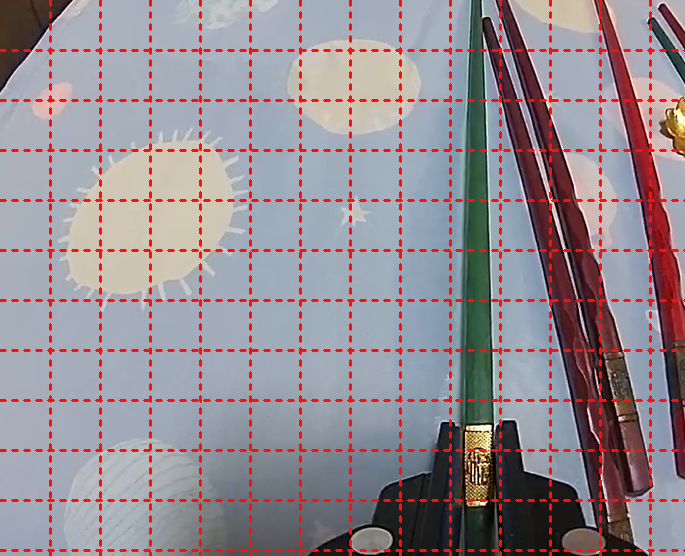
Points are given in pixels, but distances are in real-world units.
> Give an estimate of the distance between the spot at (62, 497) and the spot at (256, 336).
75 millimetres.
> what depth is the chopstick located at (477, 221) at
158 millimetres.
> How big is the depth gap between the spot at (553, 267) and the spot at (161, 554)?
31 millimetres.
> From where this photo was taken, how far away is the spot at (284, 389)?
140 millimetres.
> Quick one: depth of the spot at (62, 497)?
129 millimetres.
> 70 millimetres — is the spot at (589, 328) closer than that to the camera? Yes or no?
No.
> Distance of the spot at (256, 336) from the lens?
148 millimetres.
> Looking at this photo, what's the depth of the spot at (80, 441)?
136 millimetres.
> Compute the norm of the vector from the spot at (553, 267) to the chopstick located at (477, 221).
27 millimetres.
